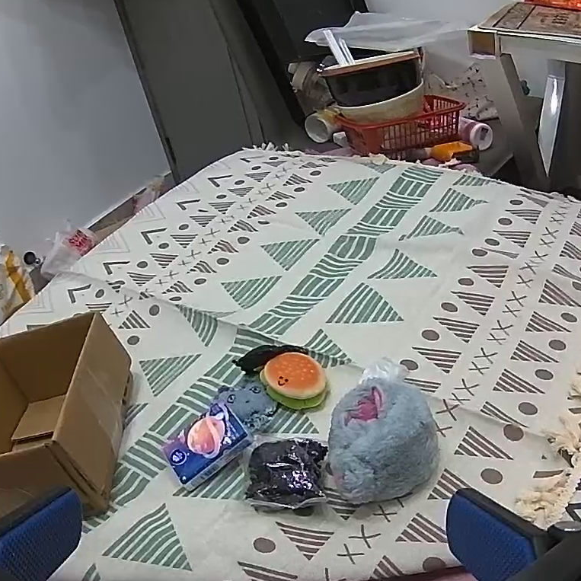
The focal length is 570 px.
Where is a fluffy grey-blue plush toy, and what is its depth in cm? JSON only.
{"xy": [383, 427], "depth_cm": 38.8}
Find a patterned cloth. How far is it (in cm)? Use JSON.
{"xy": [480, 282], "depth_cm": 55.2}
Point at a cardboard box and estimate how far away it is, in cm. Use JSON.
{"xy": [36, 420], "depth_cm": 57.7}
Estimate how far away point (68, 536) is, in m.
0.119
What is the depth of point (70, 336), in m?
0.557
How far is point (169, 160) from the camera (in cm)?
189.5
